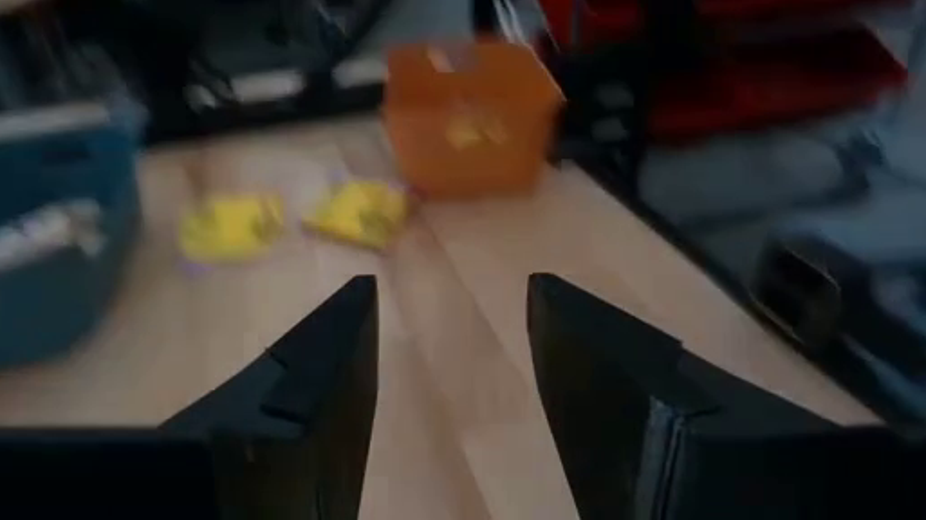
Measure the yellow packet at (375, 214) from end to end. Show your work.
Real size ~ 6.7 cm
Opposite edges: (325, 202), (404, 221)
Size in the image = sqrt((404 - 325)**2 + (221 - 202)**2) = 81 px
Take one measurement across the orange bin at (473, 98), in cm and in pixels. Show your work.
Real size ~ 13.1 cm
Opposite edges: (385, 120), (555, 120)
Size in the image = 555 - 385 = 170 px
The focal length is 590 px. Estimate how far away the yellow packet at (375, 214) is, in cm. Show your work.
Depth = focal length * real size / size in the image = 590 * 6.7 / 81 = 48.8 cm
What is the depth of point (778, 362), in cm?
31.3
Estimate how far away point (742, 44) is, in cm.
177.2
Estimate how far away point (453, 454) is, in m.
0.280
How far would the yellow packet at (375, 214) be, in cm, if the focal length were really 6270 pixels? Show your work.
Depth = focal length * real size / size in the image = 6270 * 6.7 / 81 = 518.6 cm
